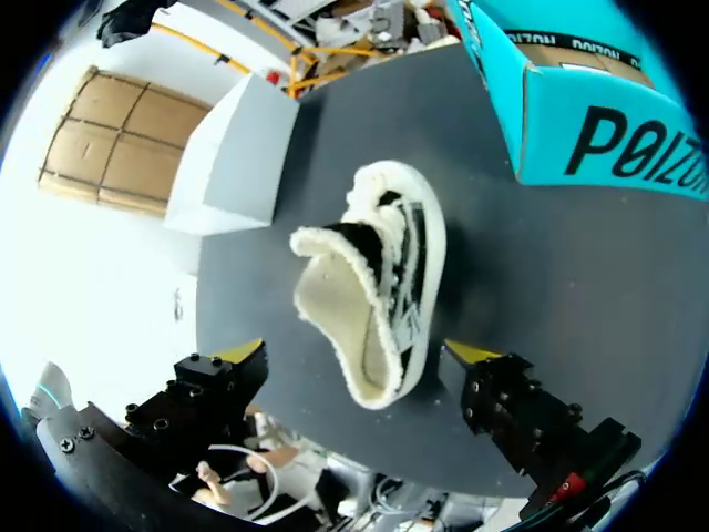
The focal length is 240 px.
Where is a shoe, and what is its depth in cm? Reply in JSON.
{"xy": [377, 277], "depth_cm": 15.9}
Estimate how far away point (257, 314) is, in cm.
40.6
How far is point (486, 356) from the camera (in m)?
0.083
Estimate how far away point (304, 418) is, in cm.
31.7
